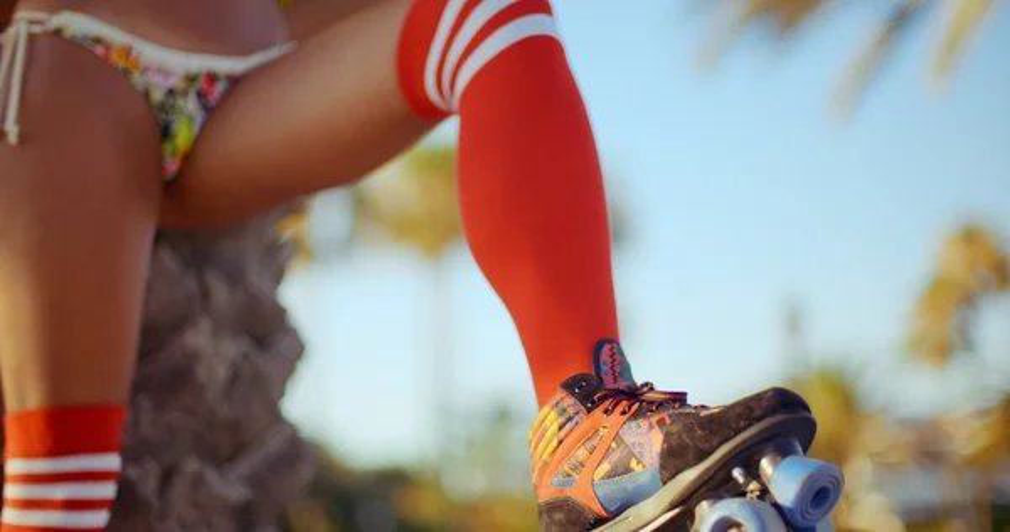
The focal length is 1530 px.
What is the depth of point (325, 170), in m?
1.865
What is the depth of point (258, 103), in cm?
187.0
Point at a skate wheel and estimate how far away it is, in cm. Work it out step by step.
Location: (807, 490)
Edge pixels: (775, 470), (834, 507)
Size in the image = √((834 - 775)² + (507 - 470)²) = 70 px
Actual size ≈ 5.8 cm
Depth = focal length · actual size / size in the image = 1530 · 5.8 / 70 = 126.8 cm
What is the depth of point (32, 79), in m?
1.882
